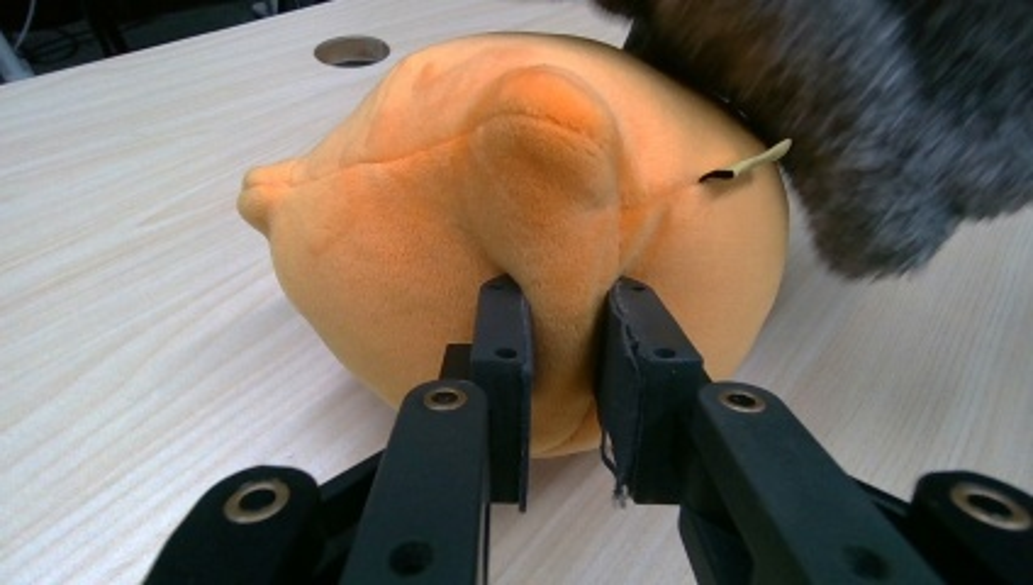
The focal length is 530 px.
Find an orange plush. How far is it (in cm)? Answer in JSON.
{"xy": [517, 159], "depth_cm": 8.7}
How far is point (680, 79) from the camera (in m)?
0.150
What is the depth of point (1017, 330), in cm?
22.1
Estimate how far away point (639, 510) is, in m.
0.159
